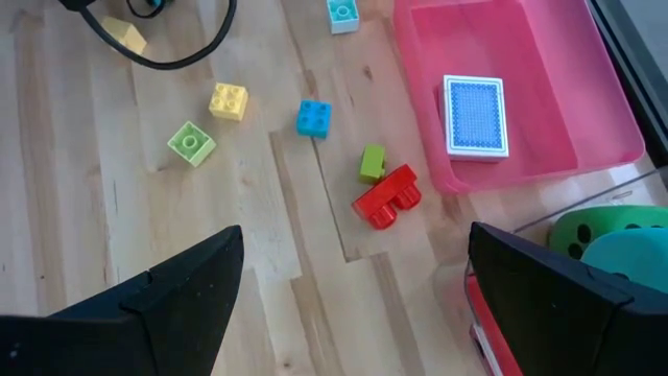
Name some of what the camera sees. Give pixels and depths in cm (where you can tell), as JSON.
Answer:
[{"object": "small green block", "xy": [373, 162], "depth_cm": 33.0}, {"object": "red plastic block", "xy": [386, 196], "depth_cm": 32.2}, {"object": "lime green block", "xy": [192, 143], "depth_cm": 34.6}, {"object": "yellow block", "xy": [229, 101], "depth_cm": 35.3}, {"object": "teal block", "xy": [342, 13]}, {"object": "blue block", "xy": [312, 118], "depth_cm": 35.2}]

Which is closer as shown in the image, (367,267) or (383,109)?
(367,267)

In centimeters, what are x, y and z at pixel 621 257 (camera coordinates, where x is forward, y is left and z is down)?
(22.3, -19.1, 4.8)

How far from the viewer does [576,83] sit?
14.28 inches

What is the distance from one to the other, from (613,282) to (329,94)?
342 mm

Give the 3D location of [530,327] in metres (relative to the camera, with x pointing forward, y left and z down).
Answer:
(0.080, -0.047, 0.034)

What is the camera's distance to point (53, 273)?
32.4 centimetres

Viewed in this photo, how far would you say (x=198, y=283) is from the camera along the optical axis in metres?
0.076

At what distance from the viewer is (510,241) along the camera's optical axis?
89mm

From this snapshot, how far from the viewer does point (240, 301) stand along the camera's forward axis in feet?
1.063

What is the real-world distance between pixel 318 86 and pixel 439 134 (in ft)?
0.497

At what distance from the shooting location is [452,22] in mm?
411

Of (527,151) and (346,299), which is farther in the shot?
(527,151)

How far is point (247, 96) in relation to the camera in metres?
0.372

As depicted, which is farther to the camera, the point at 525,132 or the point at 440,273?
the point at 525,132

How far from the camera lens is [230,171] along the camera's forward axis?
35.6 centimetres

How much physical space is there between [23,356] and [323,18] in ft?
1.411
